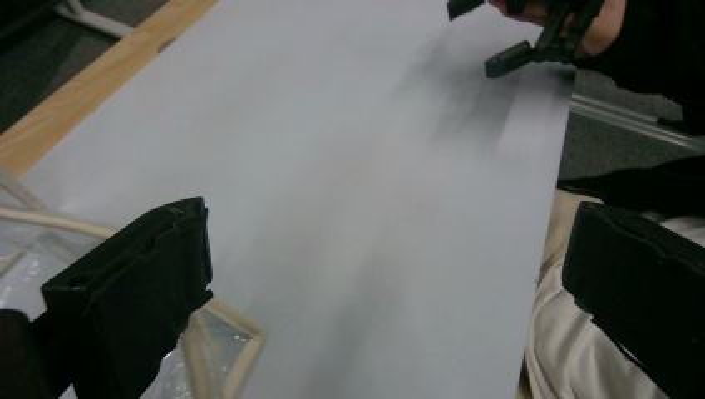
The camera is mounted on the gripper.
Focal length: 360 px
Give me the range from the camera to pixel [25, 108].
1.312m, roughly.
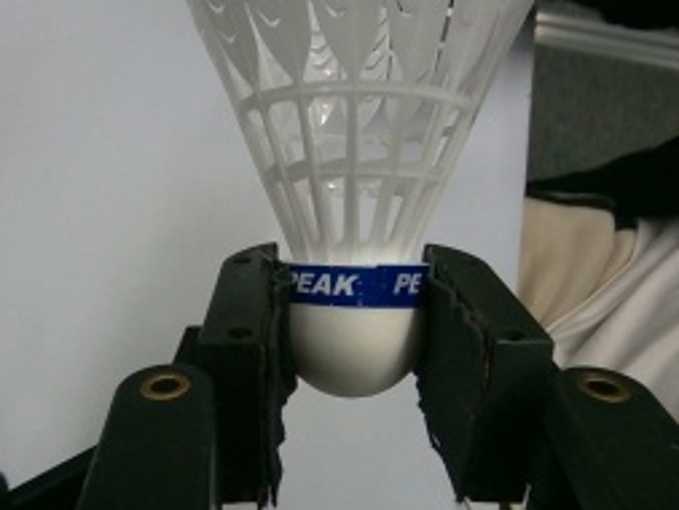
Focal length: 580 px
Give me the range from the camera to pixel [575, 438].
0.065m, roughly.
